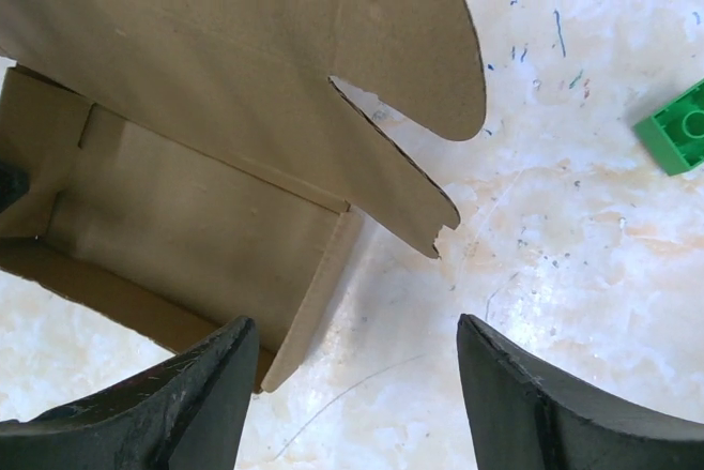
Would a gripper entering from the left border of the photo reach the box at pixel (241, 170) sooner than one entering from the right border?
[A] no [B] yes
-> B
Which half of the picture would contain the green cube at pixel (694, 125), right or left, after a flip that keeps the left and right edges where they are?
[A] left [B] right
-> B
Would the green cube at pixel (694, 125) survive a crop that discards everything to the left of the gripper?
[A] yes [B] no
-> A
